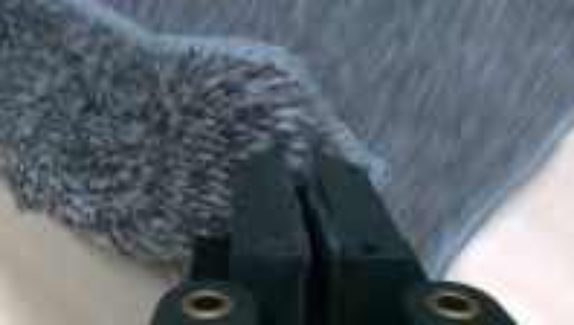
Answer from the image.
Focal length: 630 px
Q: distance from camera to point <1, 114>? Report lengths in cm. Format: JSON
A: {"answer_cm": 16.8}
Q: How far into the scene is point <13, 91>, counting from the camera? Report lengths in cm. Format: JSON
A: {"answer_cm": 16.7}
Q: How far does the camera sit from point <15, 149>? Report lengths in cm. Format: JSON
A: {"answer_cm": 16.6}
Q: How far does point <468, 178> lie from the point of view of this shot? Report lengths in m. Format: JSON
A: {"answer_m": 0.191}
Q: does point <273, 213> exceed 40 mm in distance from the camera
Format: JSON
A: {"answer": true}
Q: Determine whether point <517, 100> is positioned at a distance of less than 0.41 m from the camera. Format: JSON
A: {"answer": true}
